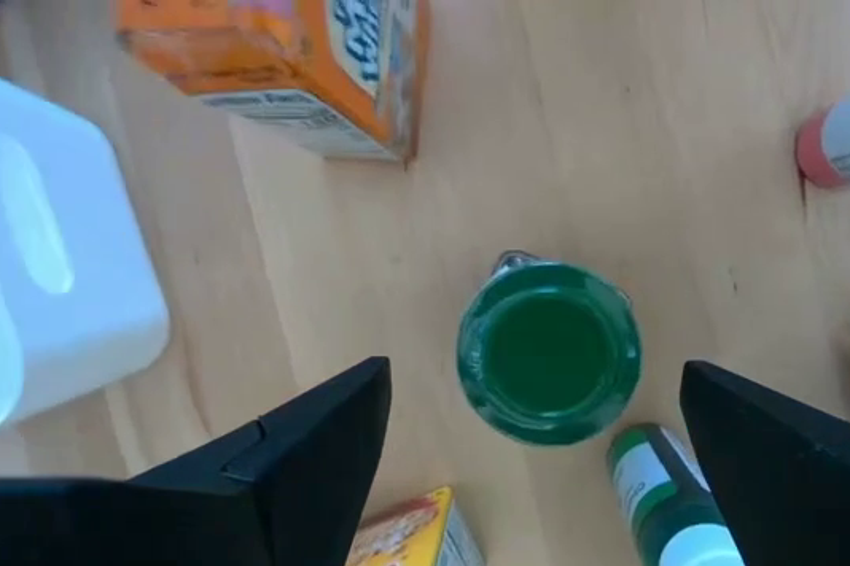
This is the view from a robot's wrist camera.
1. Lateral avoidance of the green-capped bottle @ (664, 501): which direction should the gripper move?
Left.
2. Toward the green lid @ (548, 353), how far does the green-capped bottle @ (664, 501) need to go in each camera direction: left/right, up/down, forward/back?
Left 0.042 metres, then up 0.052 metres, then back 0.040 metres.
